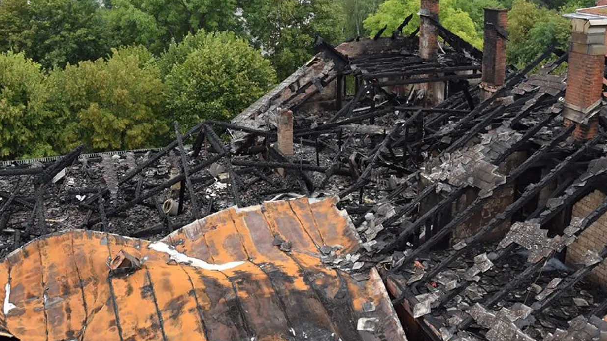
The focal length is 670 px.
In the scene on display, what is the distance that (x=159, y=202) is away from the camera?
59.5ft

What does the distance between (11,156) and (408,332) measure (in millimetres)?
28660

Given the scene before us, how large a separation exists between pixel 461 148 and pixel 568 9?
59.8 metres

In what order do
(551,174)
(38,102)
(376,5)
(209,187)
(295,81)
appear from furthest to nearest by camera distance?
1. (376,5)
2. (38,102)
3. (295,81)
4. (209,187)
5. (551,174)

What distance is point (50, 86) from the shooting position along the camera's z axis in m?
35.3

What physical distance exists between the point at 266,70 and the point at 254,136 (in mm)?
17163

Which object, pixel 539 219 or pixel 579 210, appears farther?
pixel 579 210

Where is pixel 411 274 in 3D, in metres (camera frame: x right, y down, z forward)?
(1.85, 1.79, 11.45)

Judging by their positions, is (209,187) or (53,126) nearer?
(209,187)

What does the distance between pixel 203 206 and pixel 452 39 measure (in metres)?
16.2

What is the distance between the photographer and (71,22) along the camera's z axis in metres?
45.7

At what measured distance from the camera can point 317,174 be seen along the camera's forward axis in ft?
63.1

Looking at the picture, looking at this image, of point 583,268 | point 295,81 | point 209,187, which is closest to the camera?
point 583,268

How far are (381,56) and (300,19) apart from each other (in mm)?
18114

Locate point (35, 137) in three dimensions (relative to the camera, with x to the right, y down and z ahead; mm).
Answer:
(-13595, -1670, 34345)

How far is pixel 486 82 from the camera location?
2288 centimetres

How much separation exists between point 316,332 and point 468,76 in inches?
715

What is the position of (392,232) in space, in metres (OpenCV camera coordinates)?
(1.69, 1.17, 12.66)

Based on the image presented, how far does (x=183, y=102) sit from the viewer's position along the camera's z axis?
118 feet

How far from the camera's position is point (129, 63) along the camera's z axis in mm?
36545

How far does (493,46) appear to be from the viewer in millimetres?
22551

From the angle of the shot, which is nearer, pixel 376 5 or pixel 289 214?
pixel 289 214

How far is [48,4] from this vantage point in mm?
44428
